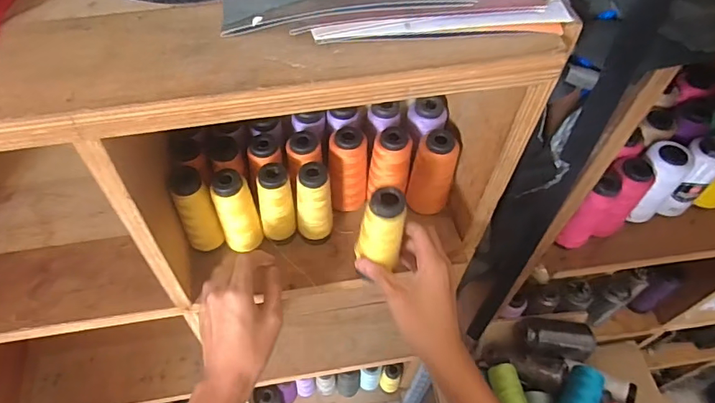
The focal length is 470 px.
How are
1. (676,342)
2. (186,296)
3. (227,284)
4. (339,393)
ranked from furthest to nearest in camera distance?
(676,342)
(339,393)
(186,296)
(227,284)

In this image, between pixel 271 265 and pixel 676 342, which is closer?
pixel 271 265

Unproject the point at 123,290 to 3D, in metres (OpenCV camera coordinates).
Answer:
(-0.267, 0.101, 0.515)

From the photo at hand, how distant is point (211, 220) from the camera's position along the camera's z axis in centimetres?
50.8

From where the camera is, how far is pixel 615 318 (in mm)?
898

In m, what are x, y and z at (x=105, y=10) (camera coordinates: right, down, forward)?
(-0.190, -0.144, 0.340)

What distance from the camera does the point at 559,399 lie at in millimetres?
707

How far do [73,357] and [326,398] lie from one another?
53.6 cm

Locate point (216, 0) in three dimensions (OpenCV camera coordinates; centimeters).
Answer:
(-10.7, -15.1, 34.6)

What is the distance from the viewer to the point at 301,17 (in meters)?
0.33

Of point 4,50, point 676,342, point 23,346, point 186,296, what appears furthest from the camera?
point 676,342

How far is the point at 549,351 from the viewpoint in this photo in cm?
79.0

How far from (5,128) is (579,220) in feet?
1.89

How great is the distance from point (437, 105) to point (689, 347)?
103.7cm

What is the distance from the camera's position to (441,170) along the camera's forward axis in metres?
0.54

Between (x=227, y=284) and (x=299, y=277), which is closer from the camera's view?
(x=227, y=284)

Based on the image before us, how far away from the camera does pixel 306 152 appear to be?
1.672ft

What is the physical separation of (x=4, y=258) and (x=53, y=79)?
0.35 m

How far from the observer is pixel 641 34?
1.215ft

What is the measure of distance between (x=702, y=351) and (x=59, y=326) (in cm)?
134.0

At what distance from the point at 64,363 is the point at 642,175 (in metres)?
0.89

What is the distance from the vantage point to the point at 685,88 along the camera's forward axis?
0.67m
